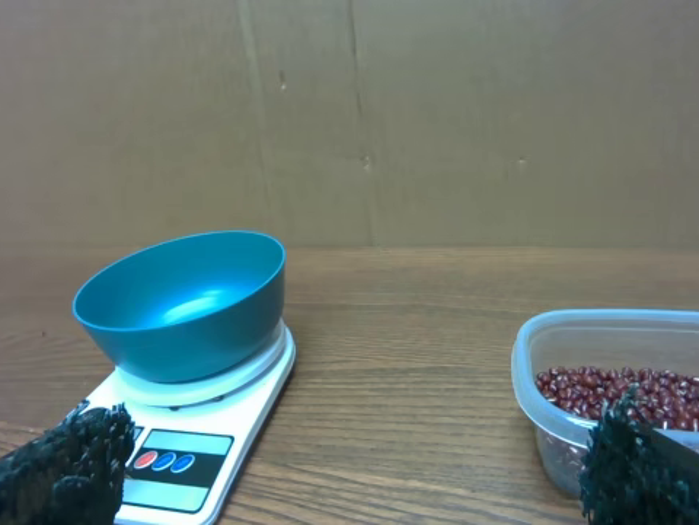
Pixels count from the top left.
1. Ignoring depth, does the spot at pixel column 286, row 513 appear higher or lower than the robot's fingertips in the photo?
In the photo, the spot at pixel column 286, row 513 appears lower than the robot's fingertips.
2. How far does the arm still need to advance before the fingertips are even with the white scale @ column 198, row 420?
7.4 inches in the pointing direction.
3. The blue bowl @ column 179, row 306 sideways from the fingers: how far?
I'd say 7.0 inches to the left.
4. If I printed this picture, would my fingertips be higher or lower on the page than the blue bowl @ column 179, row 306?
In the picture, the fingertips appear lower than the blue bowl @ column 179, row 306.
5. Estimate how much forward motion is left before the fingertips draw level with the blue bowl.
12.5 inches in the pointing direction.
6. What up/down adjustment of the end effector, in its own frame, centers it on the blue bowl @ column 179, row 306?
In the tool frame, the vertical correction needed to align with the blue bowl @ column 179, row 306 is 6.1 inches down.
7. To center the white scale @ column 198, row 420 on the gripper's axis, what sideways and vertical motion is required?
Shift 4.7 inches to the left and 6.9 inches down.
